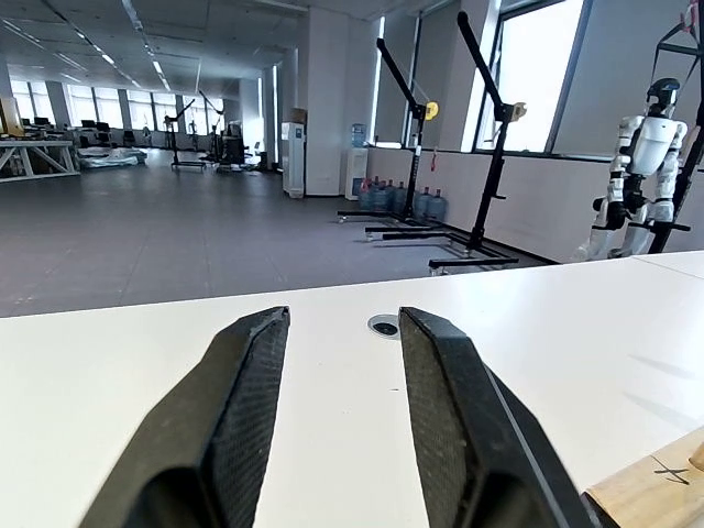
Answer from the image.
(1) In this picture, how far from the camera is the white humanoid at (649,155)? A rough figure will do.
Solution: 1673 millimeters from the camera.
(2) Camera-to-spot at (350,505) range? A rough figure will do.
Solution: 196 millimeters from the camera.
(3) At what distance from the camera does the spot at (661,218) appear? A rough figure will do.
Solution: The camera is 1782 millimeters from the spot at (661,218).
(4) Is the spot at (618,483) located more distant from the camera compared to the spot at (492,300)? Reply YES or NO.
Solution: NO
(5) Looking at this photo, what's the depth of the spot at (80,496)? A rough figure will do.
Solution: 188 millimeters from the camera.
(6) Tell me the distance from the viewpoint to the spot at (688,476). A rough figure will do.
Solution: It's 216 millimeters away.
